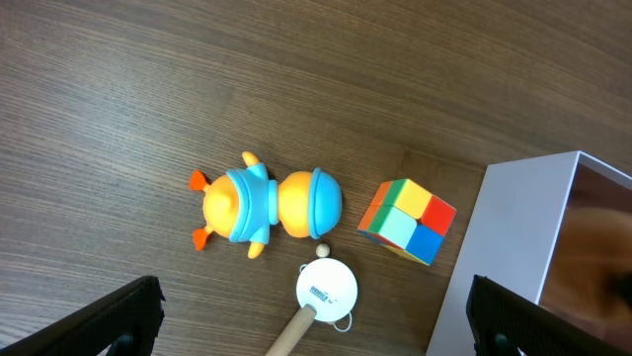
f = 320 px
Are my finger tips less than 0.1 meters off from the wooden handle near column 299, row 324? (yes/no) No
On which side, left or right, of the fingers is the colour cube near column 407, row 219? right
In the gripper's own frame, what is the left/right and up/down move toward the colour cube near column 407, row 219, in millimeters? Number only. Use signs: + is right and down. [69, 62]
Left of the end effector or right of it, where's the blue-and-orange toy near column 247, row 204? left
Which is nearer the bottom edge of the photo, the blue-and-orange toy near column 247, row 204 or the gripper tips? The gripper tips
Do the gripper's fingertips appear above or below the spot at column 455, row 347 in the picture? Above
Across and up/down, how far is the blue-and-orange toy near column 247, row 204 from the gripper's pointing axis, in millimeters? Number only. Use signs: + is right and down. [-47, 41]
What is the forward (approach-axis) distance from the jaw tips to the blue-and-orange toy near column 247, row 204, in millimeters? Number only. 120
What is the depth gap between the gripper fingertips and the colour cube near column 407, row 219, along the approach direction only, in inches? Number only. 5.3
